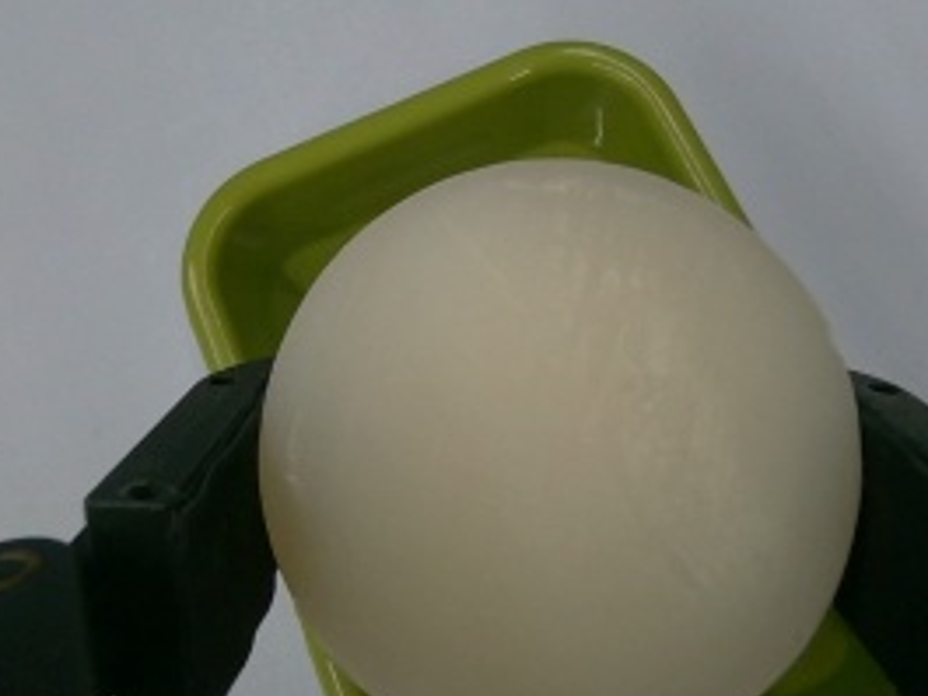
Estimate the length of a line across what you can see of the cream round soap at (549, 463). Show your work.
Real size ≈ 6.1 cm
Endpoints: (260, 463), (859, 463)
Size in the image = 859 − 260 = 599 px
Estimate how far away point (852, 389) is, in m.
0.085
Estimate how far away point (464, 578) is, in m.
0.070
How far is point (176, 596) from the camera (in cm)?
6.5
